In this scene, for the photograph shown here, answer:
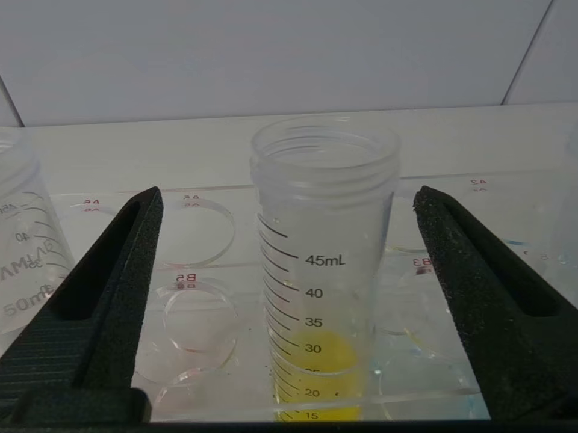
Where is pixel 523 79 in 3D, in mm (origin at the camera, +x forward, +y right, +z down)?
(432, 251, -147)

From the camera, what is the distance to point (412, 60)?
0.409 metres

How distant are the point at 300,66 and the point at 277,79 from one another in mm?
27

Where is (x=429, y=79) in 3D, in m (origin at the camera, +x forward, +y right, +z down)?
(0.425, 0.150, -0.147)

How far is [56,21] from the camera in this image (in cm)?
35.4

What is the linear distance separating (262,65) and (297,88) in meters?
0.047

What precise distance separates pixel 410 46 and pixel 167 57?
0.247 metres

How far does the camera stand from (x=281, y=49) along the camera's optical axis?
0.391m

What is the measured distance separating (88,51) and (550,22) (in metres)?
0.458

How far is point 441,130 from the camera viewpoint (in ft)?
1.371

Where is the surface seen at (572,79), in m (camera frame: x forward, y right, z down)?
(0.436, 0.302, -0.147)

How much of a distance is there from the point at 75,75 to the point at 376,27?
0.312 metres

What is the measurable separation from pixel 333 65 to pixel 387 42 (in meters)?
0.056

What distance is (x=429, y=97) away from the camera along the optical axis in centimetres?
44.0

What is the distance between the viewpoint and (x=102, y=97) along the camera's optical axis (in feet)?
1.337

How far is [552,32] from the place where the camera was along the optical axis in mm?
401

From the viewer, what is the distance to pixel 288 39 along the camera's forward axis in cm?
38.5

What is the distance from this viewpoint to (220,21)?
0.366m
